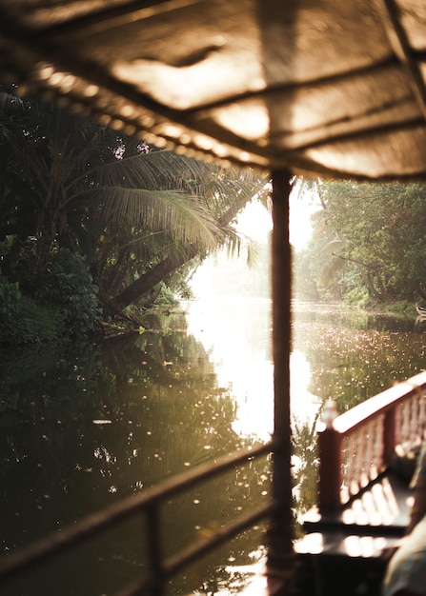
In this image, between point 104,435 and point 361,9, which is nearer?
point 361,9

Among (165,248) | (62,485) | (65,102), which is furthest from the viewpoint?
(165,248)

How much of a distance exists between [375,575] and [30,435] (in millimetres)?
6829

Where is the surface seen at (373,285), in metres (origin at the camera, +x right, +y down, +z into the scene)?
(12.36, -0.99, 50.72)

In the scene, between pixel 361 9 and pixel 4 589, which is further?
pixel 4 589

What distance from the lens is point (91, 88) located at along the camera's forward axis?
2.38 metres

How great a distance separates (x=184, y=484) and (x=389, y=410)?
361 centimetres

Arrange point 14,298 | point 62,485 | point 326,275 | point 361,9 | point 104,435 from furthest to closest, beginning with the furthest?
point 326,275 > point 14,298 > point 104,435 > point 62,485 > point 361,9

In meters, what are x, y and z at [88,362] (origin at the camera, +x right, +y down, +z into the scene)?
(-3.22, 1.66, 16.97)

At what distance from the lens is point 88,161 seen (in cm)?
2261

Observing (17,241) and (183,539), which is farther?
(17,241)

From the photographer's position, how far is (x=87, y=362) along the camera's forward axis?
55.6ft

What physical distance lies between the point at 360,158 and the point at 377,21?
190 centimetres

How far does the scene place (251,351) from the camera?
20.3 metres

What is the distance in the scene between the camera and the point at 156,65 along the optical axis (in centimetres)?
241

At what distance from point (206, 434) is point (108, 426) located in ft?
5.20

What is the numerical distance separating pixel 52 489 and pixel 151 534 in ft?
17.5

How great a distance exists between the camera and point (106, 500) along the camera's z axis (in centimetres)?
712

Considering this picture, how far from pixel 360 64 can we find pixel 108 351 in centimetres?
1739

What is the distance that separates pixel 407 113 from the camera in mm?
3215

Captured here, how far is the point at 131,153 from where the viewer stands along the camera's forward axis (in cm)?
2402

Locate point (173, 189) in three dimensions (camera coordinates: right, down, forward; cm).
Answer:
(-138, -382, 2319)

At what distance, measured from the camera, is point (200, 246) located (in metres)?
25.0
